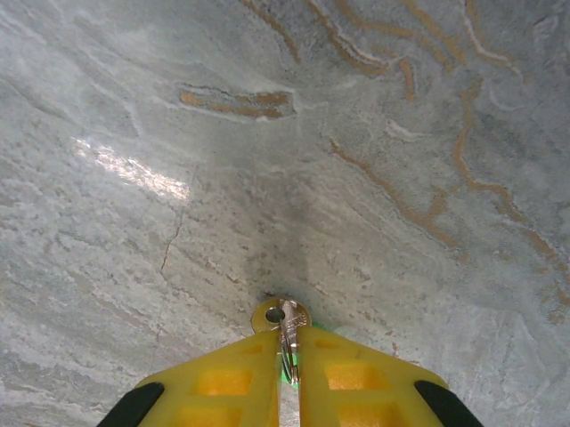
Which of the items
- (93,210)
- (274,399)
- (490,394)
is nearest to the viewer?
(274,399)

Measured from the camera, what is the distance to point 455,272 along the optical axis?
9.2cm

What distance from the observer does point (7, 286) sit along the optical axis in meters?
0.094

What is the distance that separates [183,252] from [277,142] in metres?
0.037

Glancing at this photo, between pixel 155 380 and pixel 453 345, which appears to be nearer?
pixel 155 380

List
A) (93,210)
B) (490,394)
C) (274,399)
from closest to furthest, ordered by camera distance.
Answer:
(274,399), (93,210), (490,394)

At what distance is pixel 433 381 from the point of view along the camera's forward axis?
64 millimetres

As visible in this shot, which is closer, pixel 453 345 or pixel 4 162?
pixel 4 162

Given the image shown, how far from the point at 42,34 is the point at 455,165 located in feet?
0.298

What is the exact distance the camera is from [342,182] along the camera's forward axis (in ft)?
0.266

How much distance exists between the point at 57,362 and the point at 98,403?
21 mm

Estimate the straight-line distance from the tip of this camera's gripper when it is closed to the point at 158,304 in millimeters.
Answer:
38

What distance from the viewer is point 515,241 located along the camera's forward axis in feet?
0.289

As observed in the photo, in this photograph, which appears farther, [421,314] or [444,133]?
[421,314]

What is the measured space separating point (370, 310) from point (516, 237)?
42 mm

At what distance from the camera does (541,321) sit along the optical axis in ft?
0.327

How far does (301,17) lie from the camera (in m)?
0.066

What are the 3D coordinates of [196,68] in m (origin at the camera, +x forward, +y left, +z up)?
(0.070, 0.018, 0.030)

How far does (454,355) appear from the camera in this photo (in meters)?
0.105

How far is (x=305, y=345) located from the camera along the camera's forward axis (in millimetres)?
79

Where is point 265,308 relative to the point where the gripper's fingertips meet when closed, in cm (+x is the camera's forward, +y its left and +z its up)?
(0.3, 0.7, 0.9)

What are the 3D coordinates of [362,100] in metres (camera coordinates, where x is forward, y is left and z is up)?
(0.073, -0.016, 0.024)

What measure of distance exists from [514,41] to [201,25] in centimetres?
6.2

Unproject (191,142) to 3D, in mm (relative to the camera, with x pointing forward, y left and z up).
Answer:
(77, 21, 16)

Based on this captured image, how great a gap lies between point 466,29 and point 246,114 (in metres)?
0.047

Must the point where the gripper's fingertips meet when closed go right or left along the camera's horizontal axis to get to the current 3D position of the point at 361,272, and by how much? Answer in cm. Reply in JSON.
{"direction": "right", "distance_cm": 1.9}

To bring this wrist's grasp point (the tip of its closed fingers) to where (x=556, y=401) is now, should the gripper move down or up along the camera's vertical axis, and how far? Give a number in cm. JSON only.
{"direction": "down", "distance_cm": 2.7}
